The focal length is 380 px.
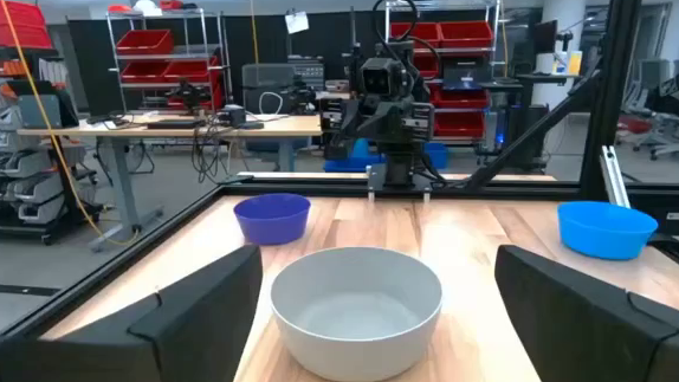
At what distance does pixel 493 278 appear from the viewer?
0.466 m

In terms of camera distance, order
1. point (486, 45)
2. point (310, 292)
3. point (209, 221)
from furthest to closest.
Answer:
point (486, 45)
point (209, 221)
point (310, 292)

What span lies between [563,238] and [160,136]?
2.139 meters

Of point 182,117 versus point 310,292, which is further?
point 182,117

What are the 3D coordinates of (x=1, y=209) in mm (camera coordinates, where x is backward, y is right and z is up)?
(-2678, -2341, -132)

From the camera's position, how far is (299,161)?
9.768 feet

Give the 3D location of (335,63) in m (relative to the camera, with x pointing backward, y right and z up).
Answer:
(-4.109, -0.042, 1.360)

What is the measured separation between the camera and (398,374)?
31.9cm

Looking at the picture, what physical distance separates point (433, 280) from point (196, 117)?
2345 millimetres

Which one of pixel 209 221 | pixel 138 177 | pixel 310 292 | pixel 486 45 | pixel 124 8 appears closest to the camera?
pixel 310 292

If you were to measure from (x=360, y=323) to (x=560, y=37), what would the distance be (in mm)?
4149

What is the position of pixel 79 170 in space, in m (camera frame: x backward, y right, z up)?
(-3.002, -2.020, 0.156)

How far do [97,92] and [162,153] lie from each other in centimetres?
99.2

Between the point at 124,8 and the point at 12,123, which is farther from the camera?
the point at 124,8

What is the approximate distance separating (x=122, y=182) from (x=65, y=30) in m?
3.063

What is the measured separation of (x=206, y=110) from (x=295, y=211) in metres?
2.212

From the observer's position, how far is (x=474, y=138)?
3.811 metres

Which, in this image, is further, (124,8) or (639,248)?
(124,8)

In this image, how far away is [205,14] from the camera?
13.733 ft

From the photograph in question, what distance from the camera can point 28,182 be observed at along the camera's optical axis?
100.39 inches

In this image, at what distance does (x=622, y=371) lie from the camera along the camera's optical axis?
63 mm

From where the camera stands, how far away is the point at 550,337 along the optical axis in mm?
82

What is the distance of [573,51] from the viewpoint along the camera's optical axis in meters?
3.535
